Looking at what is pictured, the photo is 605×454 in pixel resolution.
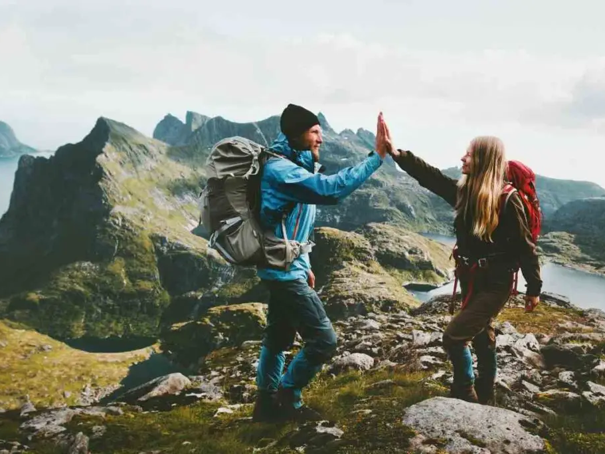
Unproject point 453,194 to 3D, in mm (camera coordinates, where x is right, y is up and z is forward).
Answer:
(2650, 574, 7399)

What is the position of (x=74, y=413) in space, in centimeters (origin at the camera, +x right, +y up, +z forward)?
(-517, -422, 974)

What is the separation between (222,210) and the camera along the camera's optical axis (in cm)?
644

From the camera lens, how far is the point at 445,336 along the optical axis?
694 cm

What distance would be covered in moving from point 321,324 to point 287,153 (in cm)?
261

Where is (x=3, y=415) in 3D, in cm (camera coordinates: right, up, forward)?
(-721, -453, 1038)

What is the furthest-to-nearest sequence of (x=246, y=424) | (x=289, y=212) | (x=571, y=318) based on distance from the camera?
(x=571, y=318), (x=246, y=424), (x=289, y=212)

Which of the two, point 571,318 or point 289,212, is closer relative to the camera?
point 289,212

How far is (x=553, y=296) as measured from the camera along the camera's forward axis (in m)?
31.6

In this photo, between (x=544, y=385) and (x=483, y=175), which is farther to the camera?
(x=544, y=385)

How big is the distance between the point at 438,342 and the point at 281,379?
283 inches

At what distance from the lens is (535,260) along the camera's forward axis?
21.0 feet

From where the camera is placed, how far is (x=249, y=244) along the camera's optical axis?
20.1 feet

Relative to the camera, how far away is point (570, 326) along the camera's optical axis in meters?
18.0

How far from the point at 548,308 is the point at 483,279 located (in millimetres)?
22966

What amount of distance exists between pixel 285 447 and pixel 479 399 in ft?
11.6

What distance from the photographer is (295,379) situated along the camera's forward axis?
22.7 feet

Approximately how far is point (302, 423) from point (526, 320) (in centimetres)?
1760

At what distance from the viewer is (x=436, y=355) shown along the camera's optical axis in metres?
11.5

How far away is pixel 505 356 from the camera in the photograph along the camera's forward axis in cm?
1082

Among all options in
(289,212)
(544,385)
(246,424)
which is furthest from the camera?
(544,385)

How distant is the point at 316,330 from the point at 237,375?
29.3 feet

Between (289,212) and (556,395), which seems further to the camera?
(556,395)
